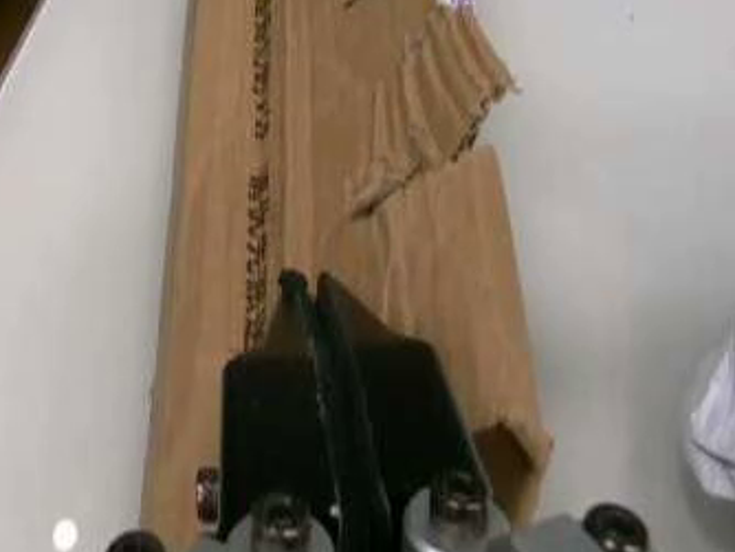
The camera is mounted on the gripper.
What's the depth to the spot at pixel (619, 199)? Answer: roughly 9.2 inches
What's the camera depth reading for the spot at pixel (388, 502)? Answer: roughly 3.8 inches
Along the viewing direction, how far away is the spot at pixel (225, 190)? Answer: roughly 7.4 inches
